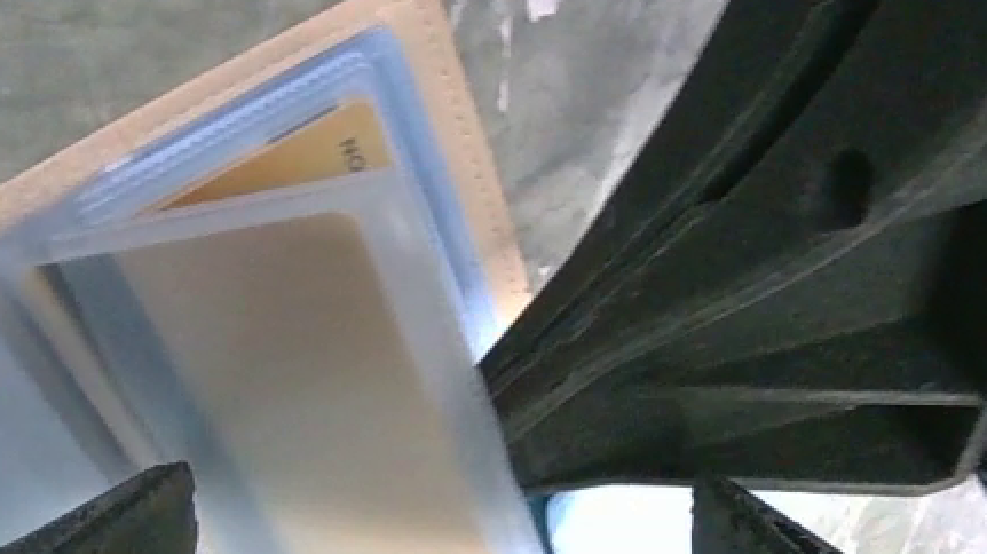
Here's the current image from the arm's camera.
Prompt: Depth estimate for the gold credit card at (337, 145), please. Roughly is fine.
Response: 0.16 m

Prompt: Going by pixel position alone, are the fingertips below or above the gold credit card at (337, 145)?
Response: below

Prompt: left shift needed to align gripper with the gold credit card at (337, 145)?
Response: yep

